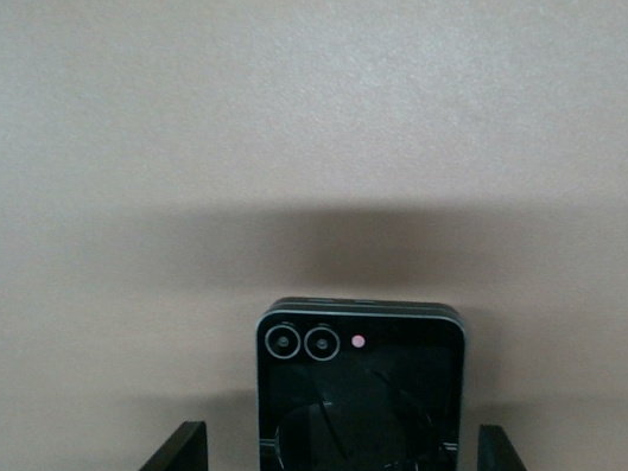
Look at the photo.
- How far is the small squarish black phone at [360, 376] displaced sideways from the gripper fingers? Reply in plain English.
- From here, 0.006 m to the right.
- What is the up/down distance the TCP must travel in the tool frame to align with the small squarish black phone at [360, 376]? Reply in plain English.
- Offset is 0.024 m up.
